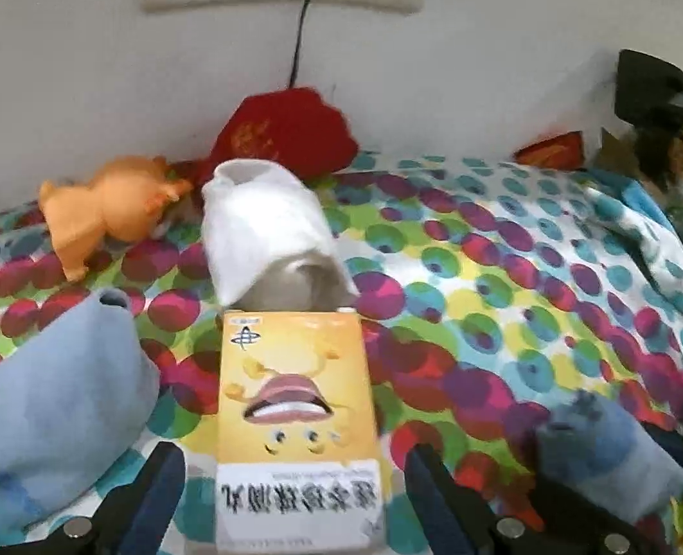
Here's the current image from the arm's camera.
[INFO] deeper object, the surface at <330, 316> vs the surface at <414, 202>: The surface at <414, 202>
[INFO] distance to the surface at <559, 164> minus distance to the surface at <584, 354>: 0.14 metres
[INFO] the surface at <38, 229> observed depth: 0.20 metres
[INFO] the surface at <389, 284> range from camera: 0.20 metres
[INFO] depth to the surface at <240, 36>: 0.20 metres
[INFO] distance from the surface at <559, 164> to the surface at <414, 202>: 0.19 metres
